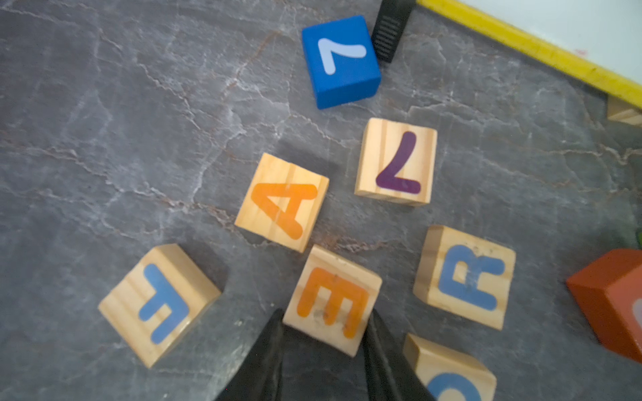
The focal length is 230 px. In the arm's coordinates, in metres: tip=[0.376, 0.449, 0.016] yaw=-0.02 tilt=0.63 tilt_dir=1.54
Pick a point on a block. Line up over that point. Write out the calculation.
Block: at (282, 203)
Where the gripper would land: (322, 324)
Error right in the picture ≈ -0.017 m
Error up in the picture ≈ 0.046 m
Picture right, in the arm's axes = (cos(yaw), sin(yaw)) = (cos(-0.02), sin(-0.02)) = (1.000, -0.020)
Picture up, in the arm's axes = (-sin(yaw), cos(yaw)) = (0.020, 1.000)
Move = error right × picture right + error up × picture up = -0.017 × (1.000, -0.020) + 0.046 × (0.020, 1.000) = (-0.016, 0.046) m
Goal = tip + move = (0.376, 0.449) + (-0.016, 0.046) = (0.360, 0.495) m
Distance to move = √((-0.016)² + 0.046²) = 0.049 m
Lined up already (within 0.02 m)? 0.049 ≥ 0.02, so no
